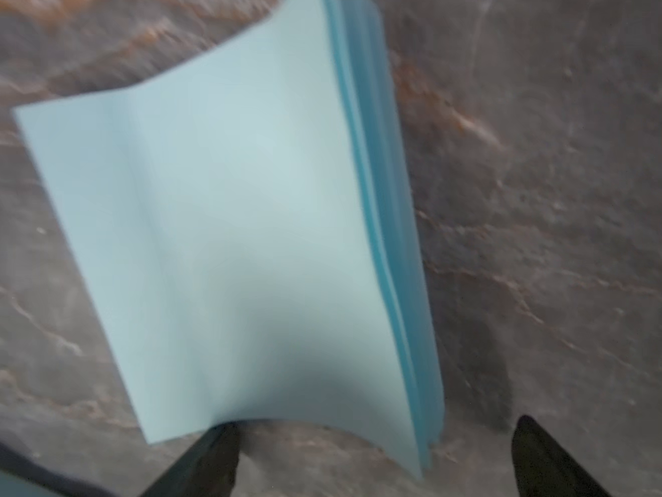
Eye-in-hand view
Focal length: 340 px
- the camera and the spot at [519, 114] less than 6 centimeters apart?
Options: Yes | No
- No
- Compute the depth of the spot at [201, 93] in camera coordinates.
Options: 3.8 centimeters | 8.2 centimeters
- 8.2 centimeters
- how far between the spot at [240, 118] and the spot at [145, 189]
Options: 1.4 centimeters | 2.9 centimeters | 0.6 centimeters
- 2.9 centimeters
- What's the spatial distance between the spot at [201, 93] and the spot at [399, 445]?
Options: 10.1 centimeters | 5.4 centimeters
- 10.1 centimeters
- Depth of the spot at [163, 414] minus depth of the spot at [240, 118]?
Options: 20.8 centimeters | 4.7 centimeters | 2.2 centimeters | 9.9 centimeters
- 2.2 centimeters
